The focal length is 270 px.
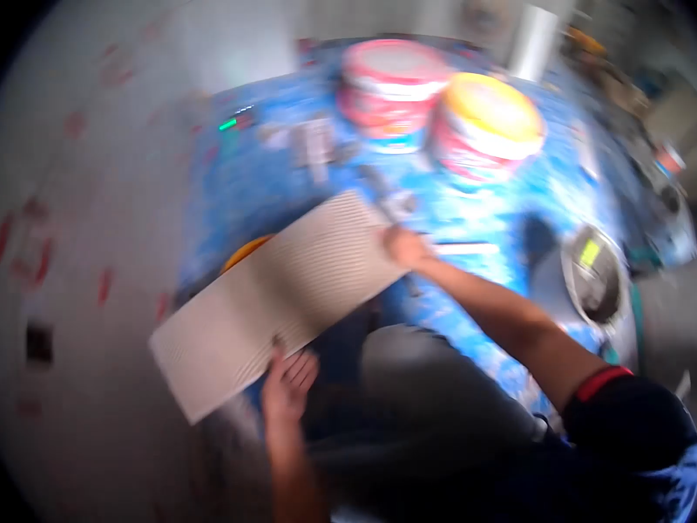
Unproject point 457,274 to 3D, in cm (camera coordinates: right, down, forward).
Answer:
(17.2, 2.0, 40.2)

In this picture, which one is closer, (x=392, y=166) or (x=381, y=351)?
(x=381, y=351)

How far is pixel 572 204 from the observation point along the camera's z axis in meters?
0.928

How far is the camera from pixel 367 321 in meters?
0.705

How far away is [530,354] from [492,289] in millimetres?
116

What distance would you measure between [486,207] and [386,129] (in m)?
0.441

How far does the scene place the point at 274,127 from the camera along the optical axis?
0.878 meters

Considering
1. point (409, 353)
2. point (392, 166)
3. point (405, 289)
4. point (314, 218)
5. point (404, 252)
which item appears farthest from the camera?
point (392, 166)

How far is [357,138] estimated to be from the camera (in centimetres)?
92.5

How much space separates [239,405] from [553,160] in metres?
1.600

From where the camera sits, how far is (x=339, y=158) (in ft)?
2.706

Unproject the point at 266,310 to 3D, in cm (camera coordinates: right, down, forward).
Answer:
(-15.6, 9.1, 48.7)

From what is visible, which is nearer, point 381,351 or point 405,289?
point 381,351

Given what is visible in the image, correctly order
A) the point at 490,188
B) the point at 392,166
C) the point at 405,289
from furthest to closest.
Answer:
the point at 392,166, the point at 490,188, the point at 405,289

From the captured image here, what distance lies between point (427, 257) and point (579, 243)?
0.553 meters

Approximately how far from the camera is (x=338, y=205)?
21.57 inches

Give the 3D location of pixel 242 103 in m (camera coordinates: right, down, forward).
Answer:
(-0.460, -0.668, 0.933)

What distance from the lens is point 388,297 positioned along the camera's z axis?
29.03 inches

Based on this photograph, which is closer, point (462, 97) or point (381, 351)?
point (381, 351)

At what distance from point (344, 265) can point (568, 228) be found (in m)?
1.040

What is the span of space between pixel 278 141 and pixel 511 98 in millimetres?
792

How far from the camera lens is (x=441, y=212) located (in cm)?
85.4

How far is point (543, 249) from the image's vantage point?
31.27 inches
